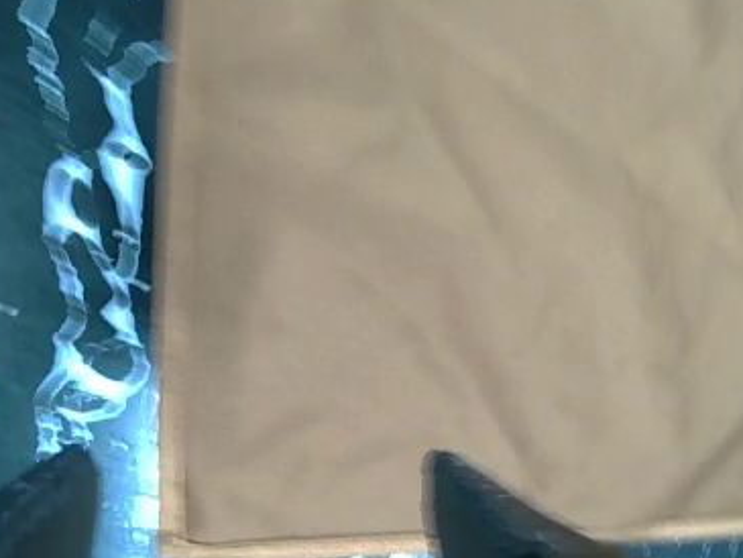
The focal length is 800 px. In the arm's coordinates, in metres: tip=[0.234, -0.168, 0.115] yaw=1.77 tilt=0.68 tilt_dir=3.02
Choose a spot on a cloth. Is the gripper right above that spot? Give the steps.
Cloth: at (544, 159)
Spot straight below the gripper: (182, 357)
Offset right in the image ≈ 0.123 m
Offset up in the image ≈ 0.064 m
Image right, in the arm's axes = (cos(yaw), sin(yaw)) = (cos(1.77), sin(1.77)) = (-0.198, 0.980)
Image up, in the arm's axes = (-sin(yaw), cos(yaw)) = (-0.980, -0.198)
Move = offset right × image right + offset up × image up = 0.123 × (-0.198, 0.980) + 0.064 × (-0.980, -0.198) = (-0.087, 0.108) m
Goal = tip + move = (0.234, -0.168) + (-0.087, 0.108) = (0.147, -0.060) m
Distance to move = √((-0.087)² + 0.108²) = 0.139 m
Lined up (within 0.02 m)? 0.139 ≥ 0.02, so no
